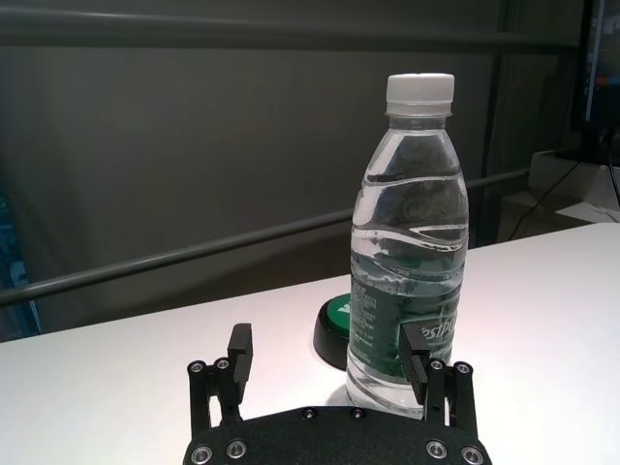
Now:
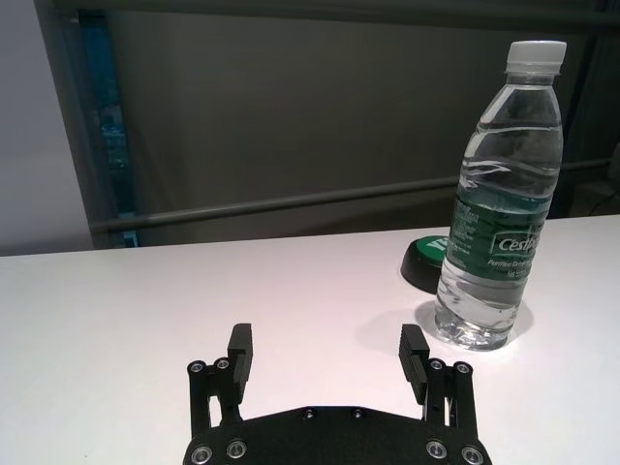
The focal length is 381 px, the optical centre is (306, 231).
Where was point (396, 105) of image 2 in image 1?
[316, 131]
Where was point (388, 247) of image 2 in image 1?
[299, 307]
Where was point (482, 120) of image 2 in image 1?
[370, 172]
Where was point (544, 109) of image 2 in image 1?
[440, 157]
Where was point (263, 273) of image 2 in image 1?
[141, 368]
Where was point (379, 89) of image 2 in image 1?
[295, 116]
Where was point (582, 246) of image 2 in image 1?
[512, 279]
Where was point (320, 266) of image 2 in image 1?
[216, 347]
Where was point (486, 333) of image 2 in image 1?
hidden
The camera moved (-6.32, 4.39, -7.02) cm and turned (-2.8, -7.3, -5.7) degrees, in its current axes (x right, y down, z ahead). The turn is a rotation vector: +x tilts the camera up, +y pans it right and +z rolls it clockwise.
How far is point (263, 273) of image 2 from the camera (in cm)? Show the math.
In image 1: (141, 368)
Lens distortion: small
Corrected for the turn = (141, 368) rotated by (2.8, 7.3, 5.7) degrees = (187, 328)
Parallax in x = 187 − 263 = -76 px
Pixels from centre = 187 − 306 = -119 px
Depth = (focal length × move right − pixels from centre × move ahead) ÷ parallax = (381 × (-6.32) − (-119) × (-7.02)) ÷ (-76) = (-2407.92 − 835.38) ÷ (-76) = -3243.3 ÷ (-76) = 42.7 cm
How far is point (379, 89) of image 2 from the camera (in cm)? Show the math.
In image 1: (295, 116)
Lens distortion: small
Corrected for the turn = (295, 116) rotated by (2.8, 7.3, 5.7) degrees = (357, 96)
Parallax in x = 357 − 379 = -22 px
Pixels from centre = 357 − 306 = 51 px
Depth = (focal length × move right − pixels from centre × move ahead) ÷ parallax = (381 × (-6.32) − 51 × (-7.02)) ÷ (-22) = (-2407.92 − (-358.02)) ÷ (-22) = -2049.9 ÷ (-22) = 93.2 cm
